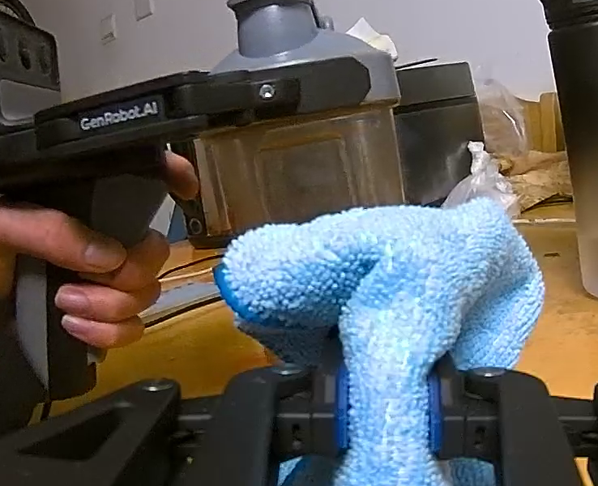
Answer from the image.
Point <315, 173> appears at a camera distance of twenty-five centimetres.
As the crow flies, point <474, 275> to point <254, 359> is thirty-three centimetres.
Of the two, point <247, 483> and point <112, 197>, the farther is point <112, 197>.
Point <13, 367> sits twenty-eight centimetres from the camera.
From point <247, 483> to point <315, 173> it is nineteen centimetres.
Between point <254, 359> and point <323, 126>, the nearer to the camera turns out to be point <323, 126>.
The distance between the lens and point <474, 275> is eleven centimetres.
